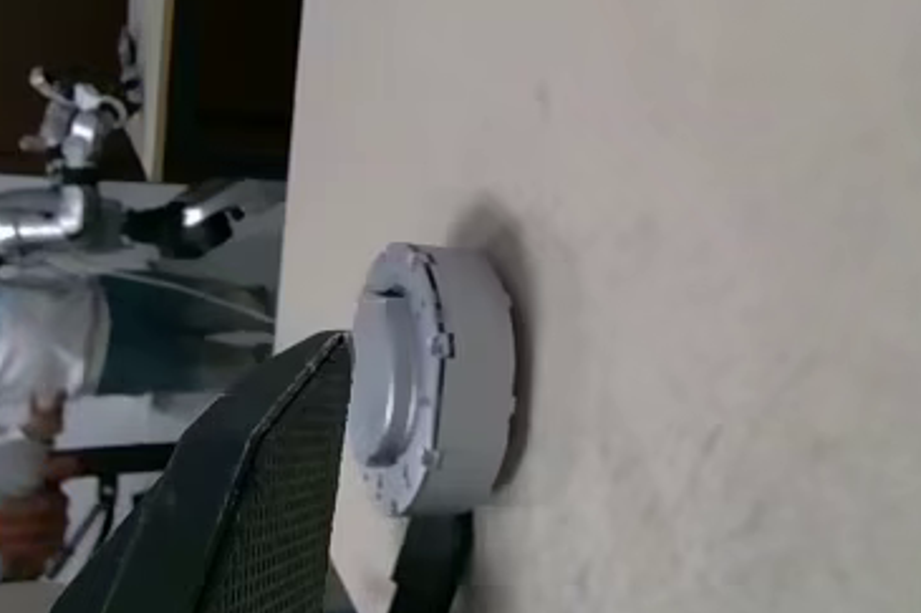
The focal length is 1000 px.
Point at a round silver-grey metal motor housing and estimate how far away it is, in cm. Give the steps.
Location: (435, 349)
Endpoints: (431, 248), (431, 513)
Apparent size = 513 − 248 = 265 px
Physical size ≈ 8.4 cm
Distance = focal length × physical size ÷ apparent size = 1000 × 8.4 ÷ 265 = 31.7 cm
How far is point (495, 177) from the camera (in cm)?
33.4
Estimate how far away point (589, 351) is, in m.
0.269
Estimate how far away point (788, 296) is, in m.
0.194
